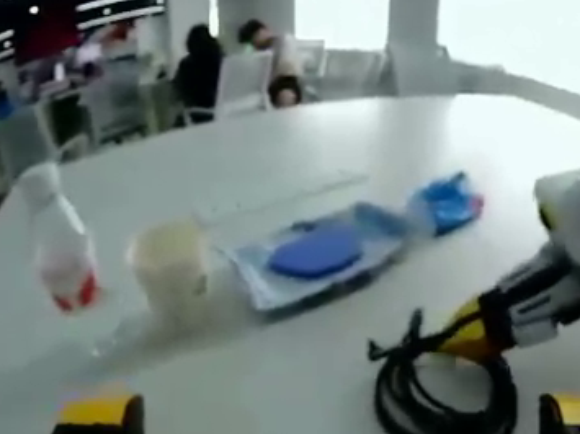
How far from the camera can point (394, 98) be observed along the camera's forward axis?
127.9 centimetres

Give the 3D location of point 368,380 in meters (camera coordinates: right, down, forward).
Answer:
(0.058, 0.125, 0.239)

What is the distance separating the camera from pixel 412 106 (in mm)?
1145

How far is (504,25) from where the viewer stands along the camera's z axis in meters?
1.815

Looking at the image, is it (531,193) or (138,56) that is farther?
(138,56)

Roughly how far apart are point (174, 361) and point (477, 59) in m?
2.682

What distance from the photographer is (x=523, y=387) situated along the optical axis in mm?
207

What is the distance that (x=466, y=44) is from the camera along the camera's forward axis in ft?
7.041

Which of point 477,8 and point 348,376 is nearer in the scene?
point 348,376

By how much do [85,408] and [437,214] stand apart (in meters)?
0.425

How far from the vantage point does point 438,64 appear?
58.41 inches

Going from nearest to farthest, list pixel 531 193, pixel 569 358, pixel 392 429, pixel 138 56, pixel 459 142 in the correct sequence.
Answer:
pixel 392 429, pixel 569 358, pixel 531 193, pixel 459 142, pixel 138 56

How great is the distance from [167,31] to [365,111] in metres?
4.918

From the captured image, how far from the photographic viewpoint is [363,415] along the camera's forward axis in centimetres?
21.3

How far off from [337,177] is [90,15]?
18.888 ft

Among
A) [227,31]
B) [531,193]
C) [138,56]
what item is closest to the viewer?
[531,193]

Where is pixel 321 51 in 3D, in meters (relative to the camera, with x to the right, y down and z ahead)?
(0.225, -1.438, 2.751)

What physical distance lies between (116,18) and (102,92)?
124.58 inches

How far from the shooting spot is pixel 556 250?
0.661ft

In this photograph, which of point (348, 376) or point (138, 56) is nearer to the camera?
point (348, 376)

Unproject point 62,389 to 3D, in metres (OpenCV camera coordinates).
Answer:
(-0.213, 0.145, 0.235)

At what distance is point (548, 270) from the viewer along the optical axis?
207 millimetres

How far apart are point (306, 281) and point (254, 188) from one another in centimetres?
25.7
